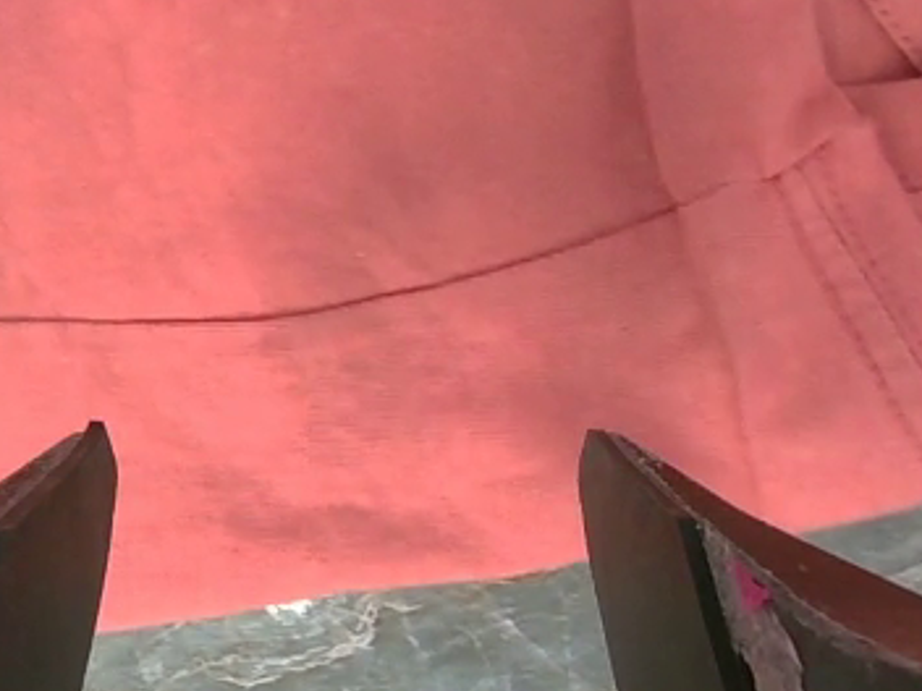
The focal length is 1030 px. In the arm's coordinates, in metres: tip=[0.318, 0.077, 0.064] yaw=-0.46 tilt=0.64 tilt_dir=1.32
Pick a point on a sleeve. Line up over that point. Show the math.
Sleeve: pixel (313, 77)
Spot straight below the gripper: (390, 359)
Offset right in the picture: about -0.014 m
Offset up in the picture: about 0.053 m
Picture right, in the arm's axes = (cos(yaw), sin(yaw)) = (cos(-0.46), sin(-0.46)) = (0.896, -0.444)
Picture up, in the arm's axes = (-sin(yaw), cos(yaw)) = (0.444, 0.896)
Move = offset right * picture right + offset up * picture up = -0.014 * (0.896, -0.444) + 0.053 * (0.444, 0.896) = (0.011, 0.054) m
Goal = tip + move = (0.318, 0.077) + (0.011, 0.054) = (0.329, 0.131) m
Distance to move = sqrt(0.011^2 + 0.054^2) = 0.055 m
Lined up before moving (within 0.02 m)? 0.055 >= 0.02, so no
